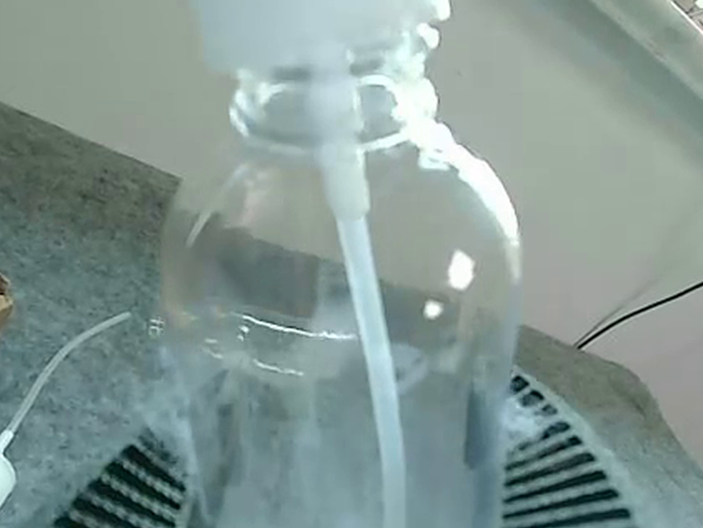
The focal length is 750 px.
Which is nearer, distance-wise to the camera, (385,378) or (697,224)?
(385,378)

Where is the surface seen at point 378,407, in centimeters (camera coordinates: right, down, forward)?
(0.4, 1.9, 9.9)

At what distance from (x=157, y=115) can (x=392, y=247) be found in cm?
39.1

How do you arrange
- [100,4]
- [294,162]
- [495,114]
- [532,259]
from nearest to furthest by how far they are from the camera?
1. [294,162]
2. [100,4]
3. [495,114]
4. [532,259]

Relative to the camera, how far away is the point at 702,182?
2.028ft

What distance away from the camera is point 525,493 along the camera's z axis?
95mm

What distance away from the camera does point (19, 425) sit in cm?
26.3

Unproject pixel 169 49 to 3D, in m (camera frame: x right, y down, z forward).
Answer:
(-0.106, -0.124, 0.432)

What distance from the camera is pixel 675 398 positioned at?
0.786 metres

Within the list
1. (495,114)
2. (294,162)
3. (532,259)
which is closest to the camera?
(294,162)

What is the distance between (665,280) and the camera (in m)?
0.680

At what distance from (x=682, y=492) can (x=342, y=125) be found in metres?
0.585

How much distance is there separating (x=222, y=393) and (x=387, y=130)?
0.043 metres

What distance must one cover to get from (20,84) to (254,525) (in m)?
0.380

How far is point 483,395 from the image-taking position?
103mm

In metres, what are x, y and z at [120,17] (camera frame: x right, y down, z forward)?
(-0.128, -0.136, 0.412)

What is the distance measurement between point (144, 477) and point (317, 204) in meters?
0.044

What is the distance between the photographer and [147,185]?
0.467m

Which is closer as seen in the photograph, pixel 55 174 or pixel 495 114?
pixel 55 174

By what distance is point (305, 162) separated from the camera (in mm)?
90

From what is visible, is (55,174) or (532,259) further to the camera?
(532,259)

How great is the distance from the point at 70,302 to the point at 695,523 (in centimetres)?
45.7

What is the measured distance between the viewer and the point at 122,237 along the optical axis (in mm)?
403
